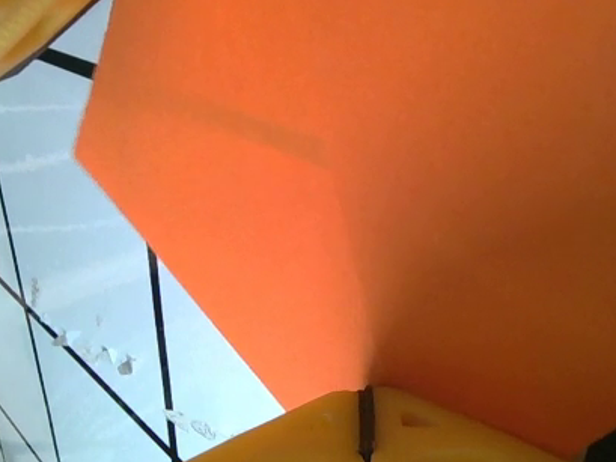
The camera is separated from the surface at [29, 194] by 188 millimetres.
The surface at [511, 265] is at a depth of 69 millimetres.
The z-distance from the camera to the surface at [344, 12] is 75 millimetres.
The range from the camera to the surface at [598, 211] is 59 millimetres.
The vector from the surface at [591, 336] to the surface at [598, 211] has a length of 15 millimetres.
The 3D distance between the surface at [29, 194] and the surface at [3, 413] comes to 186 millimetres.
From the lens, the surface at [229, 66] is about 95 millimetres away.
